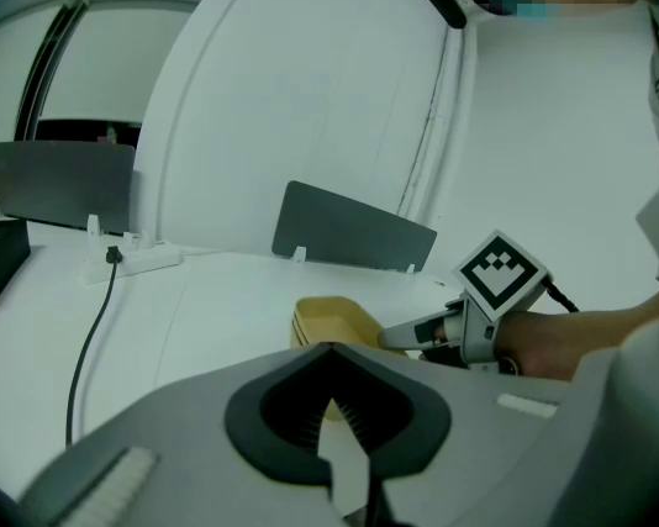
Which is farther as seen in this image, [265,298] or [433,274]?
[433,274]

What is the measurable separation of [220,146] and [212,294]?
0.449 meters

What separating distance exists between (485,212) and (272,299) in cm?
113.6

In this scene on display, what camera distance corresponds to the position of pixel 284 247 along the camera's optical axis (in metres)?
0.578

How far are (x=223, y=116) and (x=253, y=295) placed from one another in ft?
1.759

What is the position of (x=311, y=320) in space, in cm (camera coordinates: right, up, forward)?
(-2.8, -8.8, 28.3)

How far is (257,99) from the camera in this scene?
438 millimetres

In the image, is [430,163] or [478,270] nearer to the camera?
[478,270]

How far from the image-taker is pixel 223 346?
238 mm

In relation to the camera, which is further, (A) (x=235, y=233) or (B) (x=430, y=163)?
(B) (x=430, y=163)

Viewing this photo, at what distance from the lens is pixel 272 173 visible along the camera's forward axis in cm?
56.5

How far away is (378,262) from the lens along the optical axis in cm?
79.1

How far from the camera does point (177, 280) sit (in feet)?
1.046

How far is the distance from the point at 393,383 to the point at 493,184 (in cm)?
123.5

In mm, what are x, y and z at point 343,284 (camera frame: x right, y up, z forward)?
(43, -65, 568)

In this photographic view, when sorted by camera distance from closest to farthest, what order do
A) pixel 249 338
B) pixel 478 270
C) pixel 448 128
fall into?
pixel 478 270 → pixel 249 338 → pixel 448 128

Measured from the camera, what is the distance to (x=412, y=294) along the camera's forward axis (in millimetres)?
667

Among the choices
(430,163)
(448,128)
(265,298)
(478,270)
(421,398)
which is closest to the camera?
(421,398)

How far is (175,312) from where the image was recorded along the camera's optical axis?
0.250 m

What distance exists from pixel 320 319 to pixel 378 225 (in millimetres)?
514

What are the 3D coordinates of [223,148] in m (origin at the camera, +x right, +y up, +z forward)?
(-0.325, 0.349, 0.464)

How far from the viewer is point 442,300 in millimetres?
694

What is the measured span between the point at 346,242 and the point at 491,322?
1.878 feet
